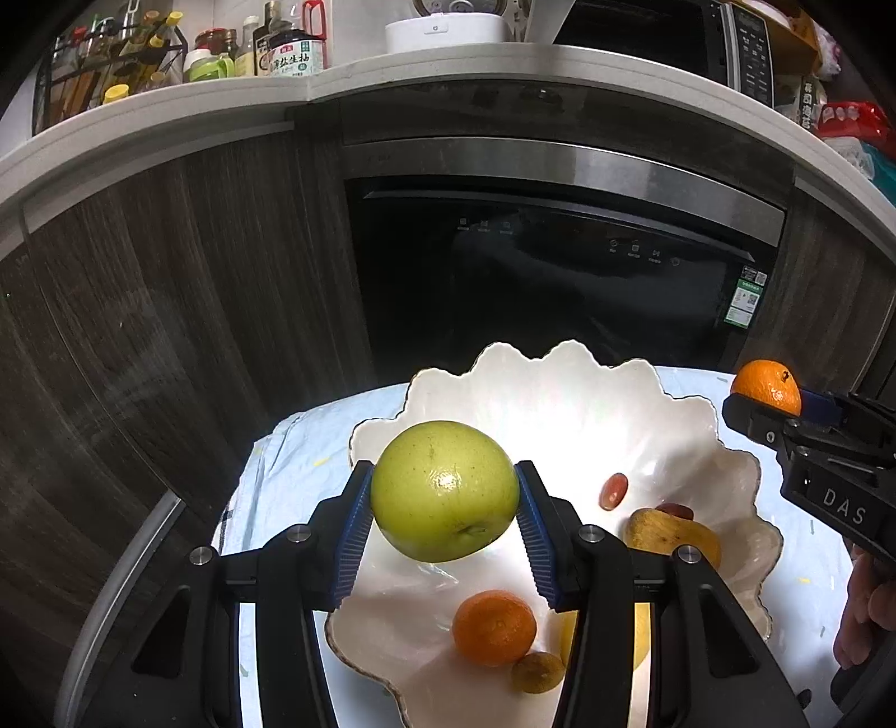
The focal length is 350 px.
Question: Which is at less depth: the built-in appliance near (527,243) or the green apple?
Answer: The green apple

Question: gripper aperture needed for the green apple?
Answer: Around 0.044 m

